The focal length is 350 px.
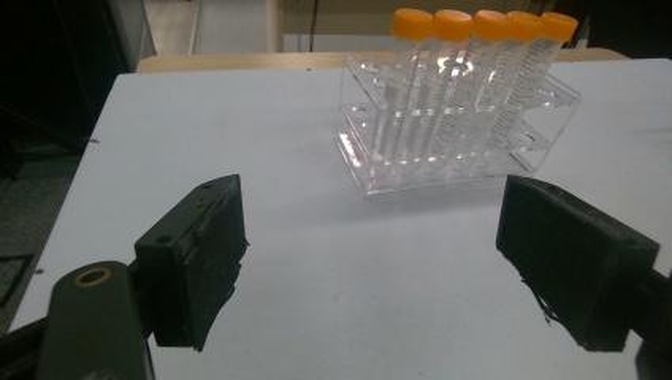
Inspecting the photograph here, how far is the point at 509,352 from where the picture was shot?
174 mm

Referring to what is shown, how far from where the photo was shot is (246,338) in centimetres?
16.7

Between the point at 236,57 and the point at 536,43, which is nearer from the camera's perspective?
the point at 536,43

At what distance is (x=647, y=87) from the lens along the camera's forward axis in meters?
0.46

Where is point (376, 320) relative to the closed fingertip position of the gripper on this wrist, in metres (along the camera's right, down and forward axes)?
(0.012, 0.067, 0.069)

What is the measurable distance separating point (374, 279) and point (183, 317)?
14.6 cm

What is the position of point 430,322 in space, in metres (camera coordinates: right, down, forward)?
(0.050, 0.070, 0.183)

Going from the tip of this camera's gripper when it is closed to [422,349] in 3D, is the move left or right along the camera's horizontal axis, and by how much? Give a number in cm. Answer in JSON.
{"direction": "right", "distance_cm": 3.4}

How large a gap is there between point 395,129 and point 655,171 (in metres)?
0.27

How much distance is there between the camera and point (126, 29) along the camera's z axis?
4.059 ft

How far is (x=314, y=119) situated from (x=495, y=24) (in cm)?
17.5

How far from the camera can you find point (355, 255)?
21.1 centimetres

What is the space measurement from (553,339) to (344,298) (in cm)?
11.3

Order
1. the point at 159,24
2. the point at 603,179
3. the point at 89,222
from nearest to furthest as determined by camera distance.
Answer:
1. the point at 89,222
2. the point at 603,179
3. the point at 159,24

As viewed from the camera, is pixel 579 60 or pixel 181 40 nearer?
pixel 579 60

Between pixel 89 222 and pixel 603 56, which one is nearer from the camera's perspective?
pixel 89 222

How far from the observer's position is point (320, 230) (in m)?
0.22

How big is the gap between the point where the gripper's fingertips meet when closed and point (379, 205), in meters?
0.14

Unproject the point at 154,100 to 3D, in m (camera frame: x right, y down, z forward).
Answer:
(-0.172, -0.085, 0.325)

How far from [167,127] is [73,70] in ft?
3.46

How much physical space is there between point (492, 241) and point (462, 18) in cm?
14.0

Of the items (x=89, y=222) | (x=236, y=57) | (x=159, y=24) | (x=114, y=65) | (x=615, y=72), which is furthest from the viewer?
(x=159, y=24)

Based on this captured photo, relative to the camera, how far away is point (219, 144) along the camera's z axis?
0.28m

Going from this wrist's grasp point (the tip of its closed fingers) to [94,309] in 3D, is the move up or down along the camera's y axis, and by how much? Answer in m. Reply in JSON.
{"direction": "down", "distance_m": 0.016}

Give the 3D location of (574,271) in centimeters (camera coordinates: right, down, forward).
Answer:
(5.0, 1.7, 7.2)

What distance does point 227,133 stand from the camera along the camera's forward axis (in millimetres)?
295

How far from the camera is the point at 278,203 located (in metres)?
0.24
